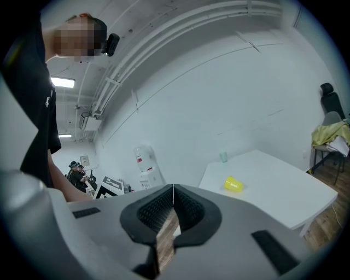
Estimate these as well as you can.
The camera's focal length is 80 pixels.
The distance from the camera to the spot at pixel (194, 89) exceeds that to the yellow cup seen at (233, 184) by 725 mm.
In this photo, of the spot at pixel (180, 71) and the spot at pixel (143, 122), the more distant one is the spot at pixel (143, 122).
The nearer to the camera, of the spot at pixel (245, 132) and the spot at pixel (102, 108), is the spot at pixel (245, 132).
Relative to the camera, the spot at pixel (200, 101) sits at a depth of 1034 mm.
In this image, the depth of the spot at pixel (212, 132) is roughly 989 mm.
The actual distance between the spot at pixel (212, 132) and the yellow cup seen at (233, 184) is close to 755 mm.
